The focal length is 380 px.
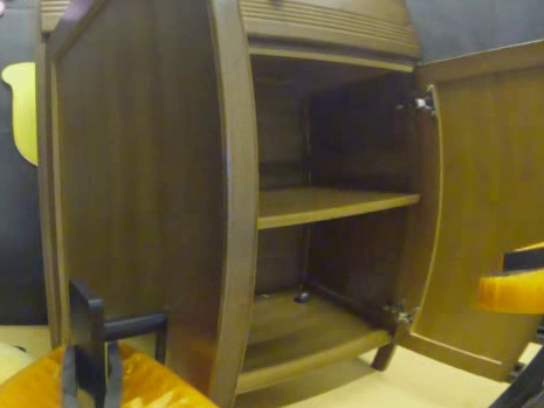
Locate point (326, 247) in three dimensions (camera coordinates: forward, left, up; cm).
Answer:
(80.0, -12.3, -10.3)

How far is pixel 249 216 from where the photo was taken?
0.459 ft

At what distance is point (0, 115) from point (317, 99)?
27.66 inches

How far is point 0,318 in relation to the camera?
683mm

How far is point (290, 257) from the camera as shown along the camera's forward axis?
0.863m

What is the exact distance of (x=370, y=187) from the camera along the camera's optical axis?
65.2cm

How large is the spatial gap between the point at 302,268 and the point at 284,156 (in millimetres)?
294

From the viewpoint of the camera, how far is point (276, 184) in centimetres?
79.2

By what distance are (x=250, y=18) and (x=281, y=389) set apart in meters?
0.595

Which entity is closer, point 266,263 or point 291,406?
point 291,406

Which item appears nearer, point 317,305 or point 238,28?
point 238,28

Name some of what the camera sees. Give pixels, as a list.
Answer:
- thin dark handle (116,324)

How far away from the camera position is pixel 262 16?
0.354 m

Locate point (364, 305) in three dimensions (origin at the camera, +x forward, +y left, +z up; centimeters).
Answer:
(67.1, -19.0, -20.8)

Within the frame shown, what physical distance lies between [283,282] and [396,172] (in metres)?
0.404

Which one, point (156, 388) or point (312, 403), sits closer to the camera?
point (156, 388)

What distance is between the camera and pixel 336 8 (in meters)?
0.408

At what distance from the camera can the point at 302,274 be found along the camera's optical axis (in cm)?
88.3
